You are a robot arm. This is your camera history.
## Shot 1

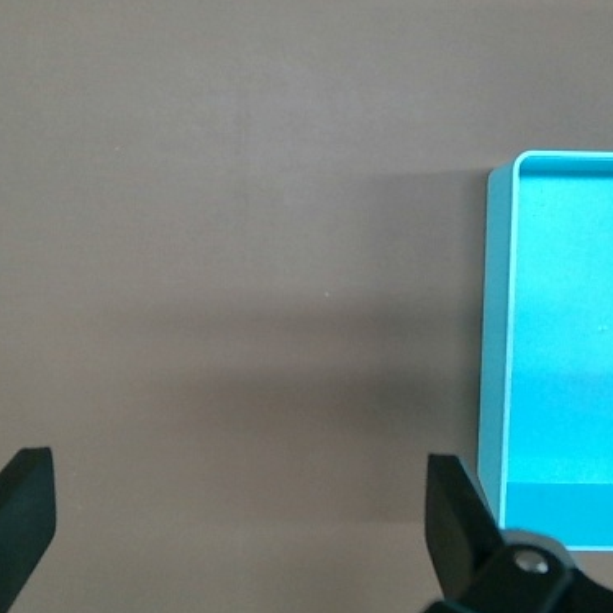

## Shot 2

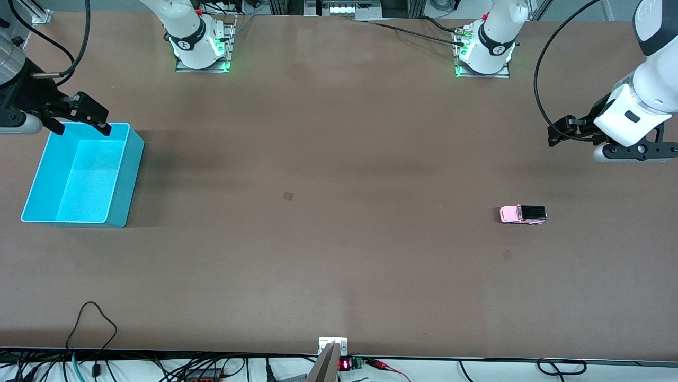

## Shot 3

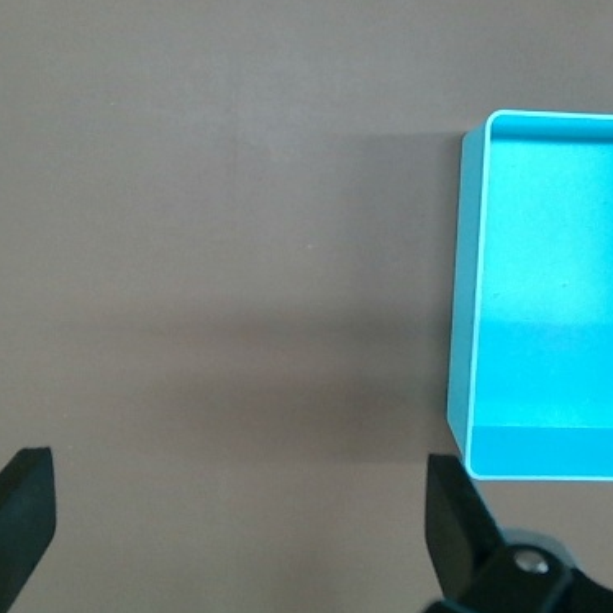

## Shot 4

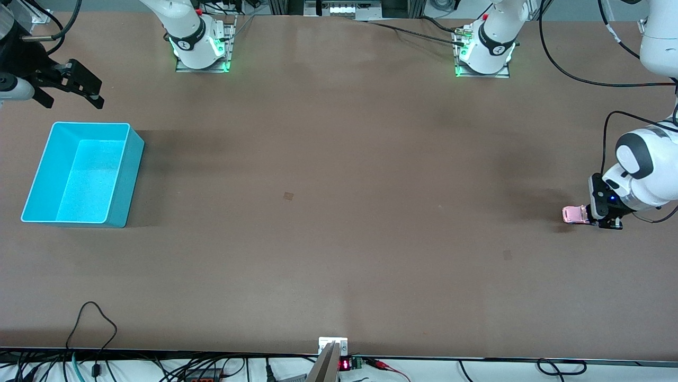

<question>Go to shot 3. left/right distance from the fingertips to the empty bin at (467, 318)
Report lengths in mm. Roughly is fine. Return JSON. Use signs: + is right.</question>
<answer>{"right_mm": 177}</answer>
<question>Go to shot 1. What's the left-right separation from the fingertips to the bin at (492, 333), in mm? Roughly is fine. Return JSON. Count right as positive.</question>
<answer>{"right_mm": 194}</answer>
